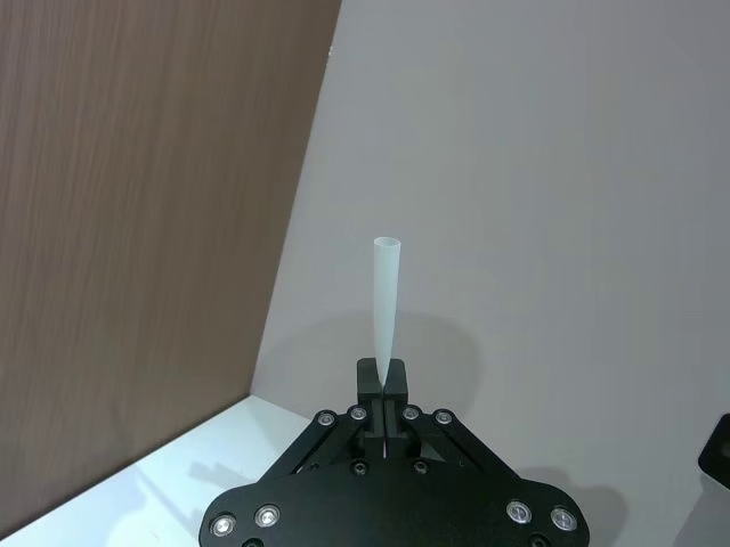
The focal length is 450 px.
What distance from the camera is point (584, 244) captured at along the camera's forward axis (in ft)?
2.040

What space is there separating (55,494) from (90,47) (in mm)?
436

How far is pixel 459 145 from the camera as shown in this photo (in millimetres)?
658

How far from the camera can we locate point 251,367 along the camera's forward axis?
80.0 cm

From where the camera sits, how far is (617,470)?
2.113 ft

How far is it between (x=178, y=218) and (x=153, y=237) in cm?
3.9

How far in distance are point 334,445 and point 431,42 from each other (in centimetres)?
65.6

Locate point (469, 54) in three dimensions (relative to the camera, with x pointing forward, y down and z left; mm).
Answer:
(639, -318, -151)

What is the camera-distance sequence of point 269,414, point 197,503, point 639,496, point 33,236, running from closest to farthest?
point 33,236 < point 197,503 < point 639,496 < point 269,414

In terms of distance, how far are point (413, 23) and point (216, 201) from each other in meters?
0.393

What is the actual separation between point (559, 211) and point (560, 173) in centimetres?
5.2

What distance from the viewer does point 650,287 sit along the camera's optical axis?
60.2 centimetres

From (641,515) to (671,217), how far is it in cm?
42.8

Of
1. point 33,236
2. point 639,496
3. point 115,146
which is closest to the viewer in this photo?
point 33,236

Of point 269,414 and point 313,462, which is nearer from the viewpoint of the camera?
point 313,462

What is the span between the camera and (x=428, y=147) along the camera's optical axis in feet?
2.209

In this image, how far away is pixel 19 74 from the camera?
1.028 feet

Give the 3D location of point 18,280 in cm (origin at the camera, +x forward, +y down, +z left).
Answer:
(35.8, 0.4, 27.8)

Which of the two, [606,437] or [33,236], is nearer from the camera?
[33,236]

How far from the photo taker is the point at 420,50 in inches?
25.93

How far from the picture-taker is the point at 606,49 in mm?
586

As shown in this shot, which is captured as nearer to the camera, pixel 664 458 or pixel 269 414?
pixel 664 458

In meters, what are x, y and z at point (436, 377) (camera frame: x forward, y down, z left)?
(0.716, 0.162, -0.116)
